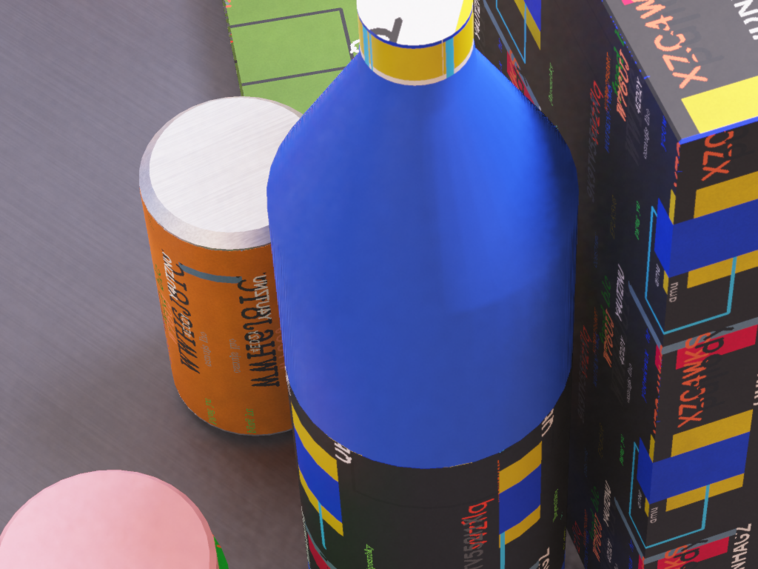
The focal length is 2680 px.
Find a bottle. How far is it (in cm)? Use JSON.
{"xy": [427, 304], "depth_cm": 72.6}
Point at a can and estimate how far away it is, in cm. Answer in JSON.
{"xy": [219, 259], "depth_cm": 89.2}
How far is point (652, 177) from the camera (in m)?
0.718
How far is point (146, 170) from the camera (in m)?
0.904
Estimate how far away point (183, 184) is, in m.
0.898
